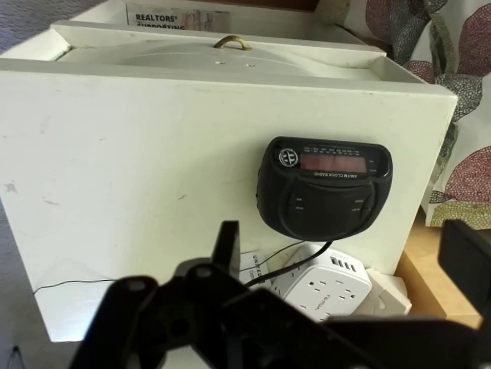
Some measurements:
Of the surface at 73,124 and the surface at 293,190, the surface at 73,124 is lower.
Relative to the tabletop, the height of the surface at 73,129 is 0.0 in.
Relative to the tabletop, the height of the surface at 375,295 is 1.3 in.
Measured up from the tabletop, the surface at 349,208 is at 1.9 in.
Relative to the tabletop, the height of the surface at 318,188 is 1.9 in.
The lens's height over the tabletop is 13.4 in.
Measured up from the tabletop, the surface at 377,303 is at 1.6 in.
